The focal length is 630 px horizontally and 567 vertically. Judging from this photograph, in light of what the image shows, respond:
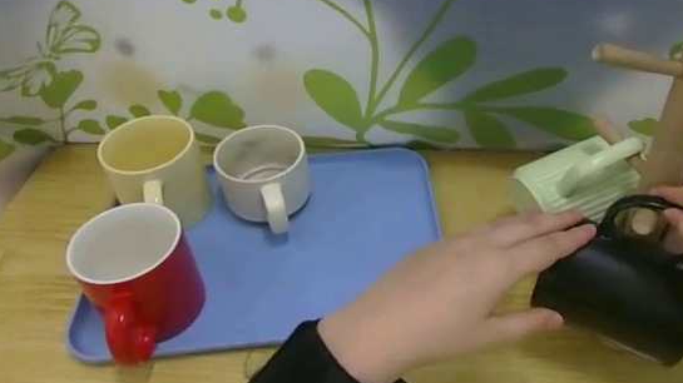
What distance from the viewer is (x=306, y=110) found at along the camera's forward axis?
61.4cm

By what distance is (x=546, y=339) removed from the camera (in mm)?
500

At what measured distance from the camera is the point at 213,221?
2.050ft

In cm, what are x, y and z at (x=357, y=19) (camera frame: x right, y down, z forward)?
(1.2, -15.4, 49.4)

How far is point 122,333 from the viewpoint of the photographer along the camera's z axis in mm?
475

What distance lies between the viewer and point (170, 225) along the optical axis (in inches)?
19.68

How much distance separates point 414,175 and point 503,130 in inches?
4.20

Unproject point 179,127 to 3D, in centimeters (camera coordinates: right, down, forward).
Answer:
(-14.2, -6.5, 58.0)

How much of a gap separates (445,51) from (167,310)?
31.4 centimetres

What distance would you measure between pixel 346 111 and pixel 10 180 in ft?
1.119

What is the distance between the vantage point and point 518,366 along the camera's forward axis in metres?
0.490

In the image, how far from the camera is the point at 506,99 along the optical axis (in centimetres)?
53.9

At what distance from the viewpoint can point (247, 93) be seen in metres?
0.614

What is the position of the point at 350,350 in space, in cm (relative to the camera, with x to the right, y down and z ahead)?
(0.6, 9.0, 35.2)

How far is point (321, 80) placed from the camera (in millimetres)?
563
